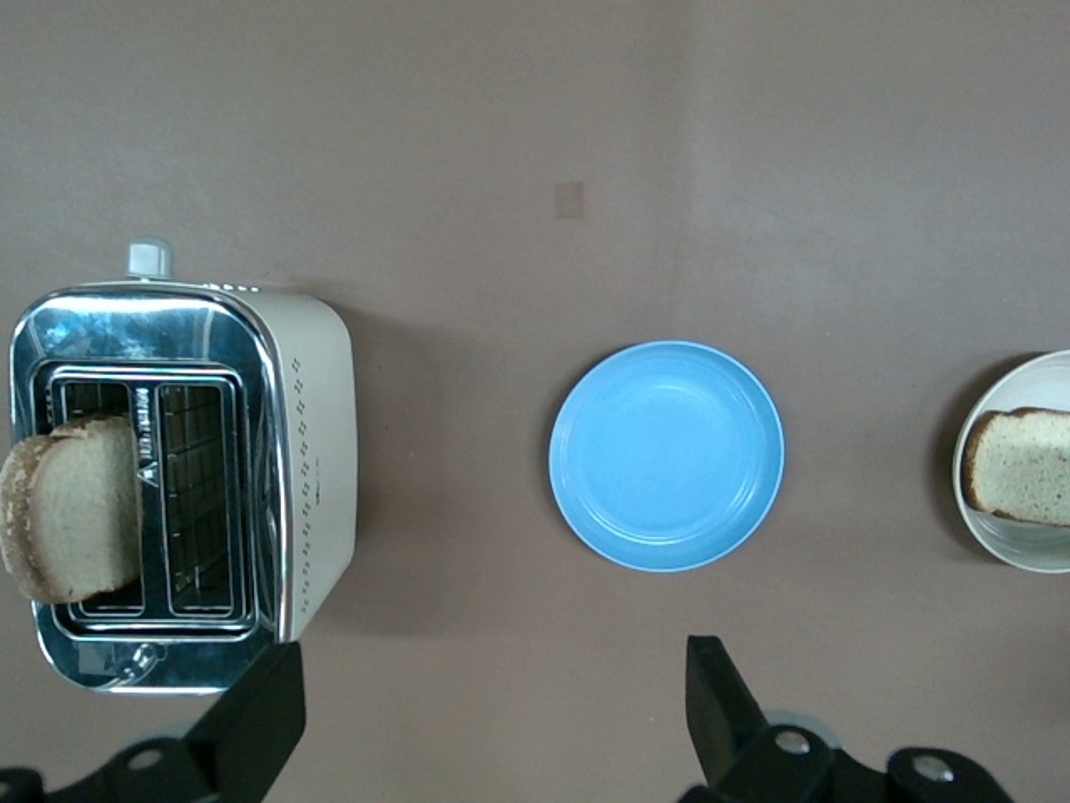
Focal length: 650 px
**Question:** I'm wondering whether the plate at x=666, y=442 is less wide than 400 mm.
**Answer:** Yes.

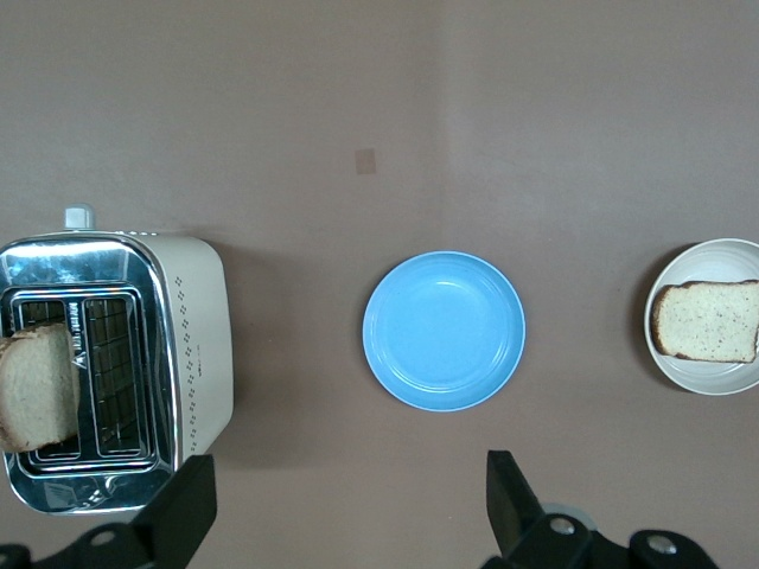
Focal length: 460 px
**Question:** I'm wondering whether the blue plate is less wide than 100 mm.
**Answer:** No.

